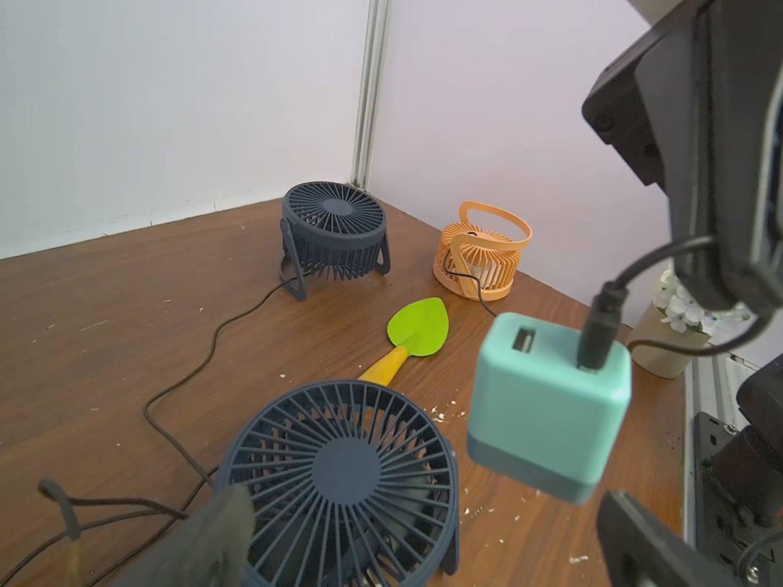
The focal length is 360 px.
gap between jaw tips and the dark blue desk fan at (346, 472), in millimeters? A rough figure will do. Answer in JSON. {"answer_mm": 116}
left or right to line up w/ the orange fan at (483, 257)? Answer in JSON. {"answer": "right"}
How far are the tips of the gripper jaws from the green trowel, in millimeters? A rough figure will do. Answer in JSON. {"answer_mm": 352}
